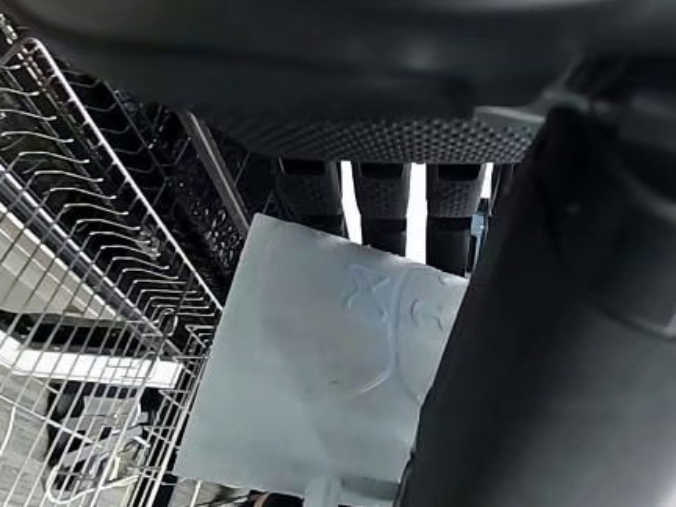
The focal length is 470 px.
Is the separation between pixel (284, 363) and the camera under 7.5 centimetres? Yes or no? no
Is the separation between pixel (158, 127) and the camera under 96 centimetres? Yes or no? yes
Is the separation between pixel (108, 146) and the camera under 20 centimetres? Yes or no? no
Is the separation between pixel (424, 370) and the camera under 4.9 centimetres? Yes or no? no
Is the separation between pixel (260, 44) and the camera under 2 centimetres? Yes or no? no
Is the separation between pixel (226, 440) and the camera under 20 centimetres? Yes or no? yes
